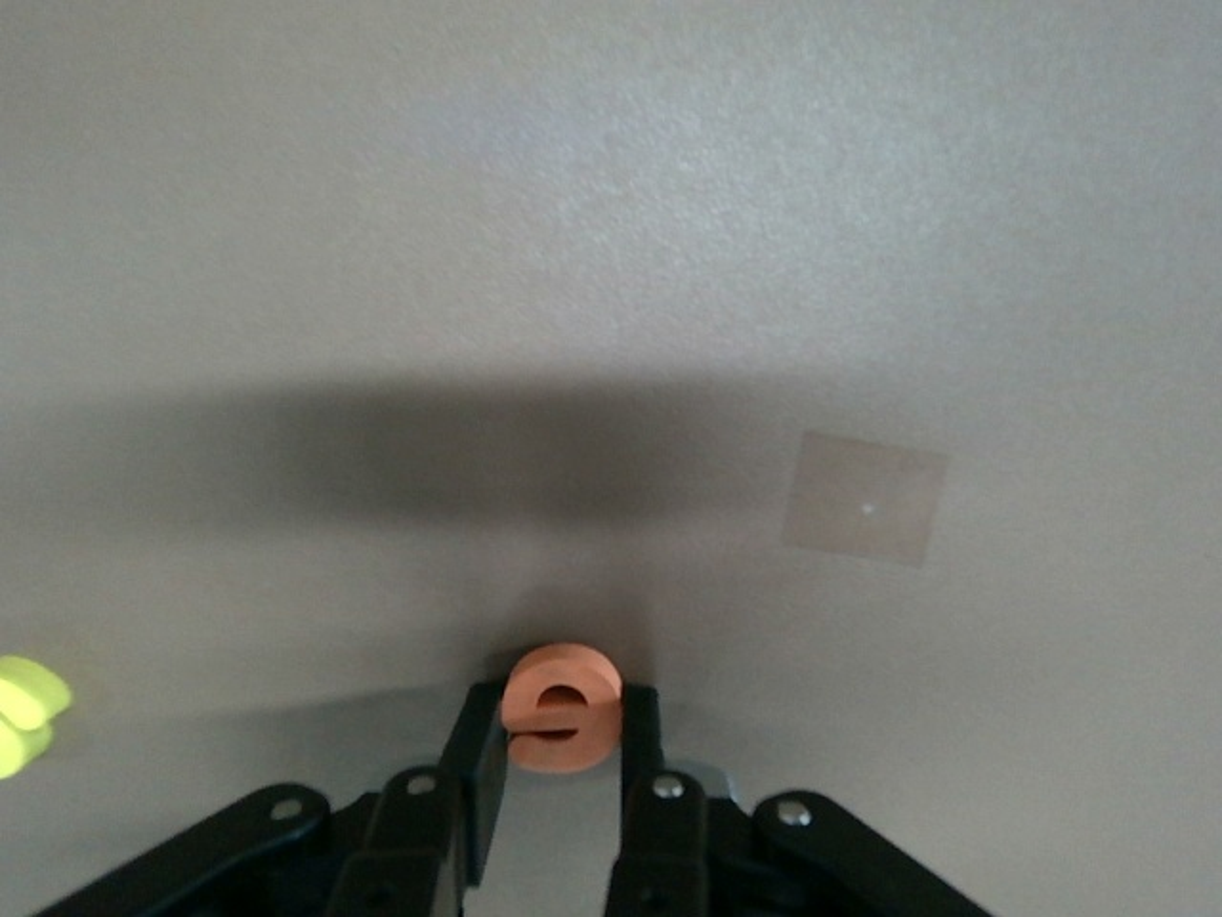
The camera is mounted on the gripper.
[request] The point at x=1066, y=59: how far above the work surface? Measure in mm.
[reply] Approx. 0 mm
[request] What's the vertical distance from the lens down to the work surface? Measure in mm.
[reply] Approx. 147 mm
